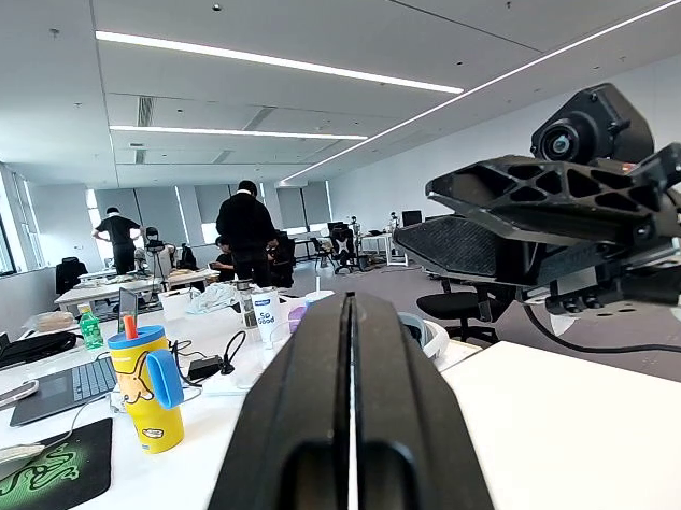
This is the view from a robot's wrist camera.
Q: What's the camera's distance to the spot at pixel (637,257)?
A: 14.3 cm
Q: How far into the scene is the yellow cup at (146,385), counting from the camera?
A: 52.3 cm
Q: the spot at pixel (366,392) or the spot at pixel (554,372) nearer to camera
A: The spot at pixel (366,392)
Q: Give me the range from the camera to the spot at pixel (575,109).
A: 20.8 cm
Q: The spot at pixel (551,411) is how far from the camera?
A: 49.8 cm
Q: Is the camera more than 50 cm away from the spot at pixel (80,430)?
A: Yes
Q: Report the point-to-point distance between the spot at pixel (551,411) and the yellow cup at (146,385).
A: 65.3 cm
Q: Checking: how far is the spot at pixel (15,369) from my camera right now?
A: 108.6 cm
